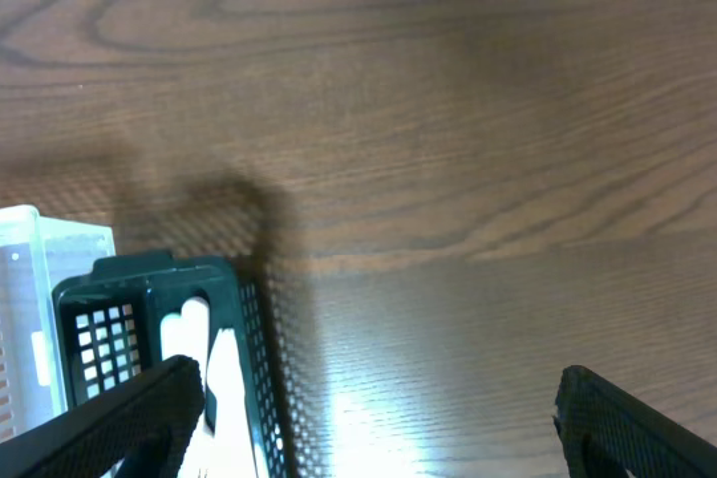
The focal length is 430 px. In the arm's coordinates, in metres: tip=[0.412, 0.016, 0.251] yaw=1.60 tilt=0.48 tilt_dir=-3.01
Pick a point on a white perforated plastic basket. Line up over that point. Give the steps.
White perforated plastic basket: at (12, 360)
Going straight down, the gripper lands at: (393, 293)
Error right in the picture ≈ -0.325 m
Error up in the picture ≈ -0.060 m
Picture right, in the arm's axes = (cos(yaw), sin(yaw)) = (cos(1.60), sin(1.60)) = (-0.029, 1.000)
Picture up, in the arm's axes = (-sin(yaw), cos(yaw)) = (-1.000, -0.029)
Move = error right * picture right + error up * picture up = -0.325 * (-0.029, 1.000) + (-0.060) * (-1.000, -0.029) = (0.069, -0.323) m
New position = tip + move = (0.412, 0.016) + (0.069, -0.323) = (0.481, -0.307) m
Distance to move = sqrt(0.069^2 + (-0.323)^2) = 0.330 m
Lined up before moving (within 0.02 m)? 0.330 >= 0.02, so no
